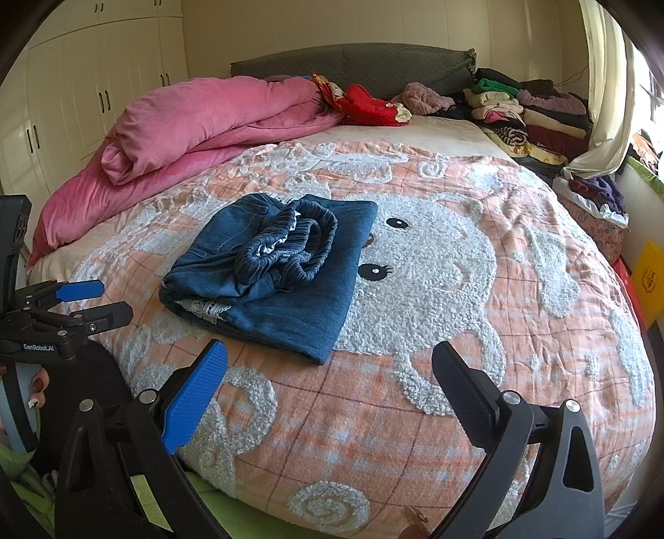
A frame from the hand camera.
Operator: Point to a red garment.
Robot: column 365, row 104
Operator: Report the depth value at the spot at pixel column 479, row 401.
Robot: 6.5cm, roughly.
